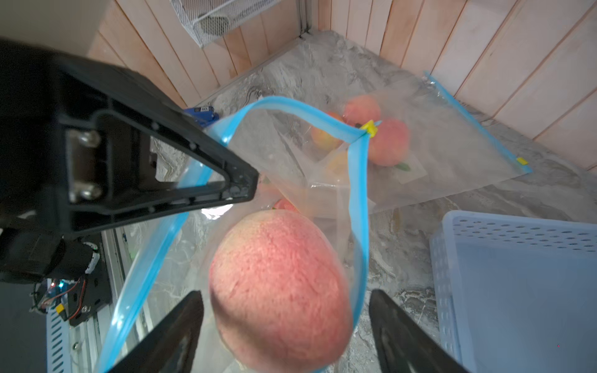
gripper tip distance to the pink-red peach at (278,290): 0.7 inches
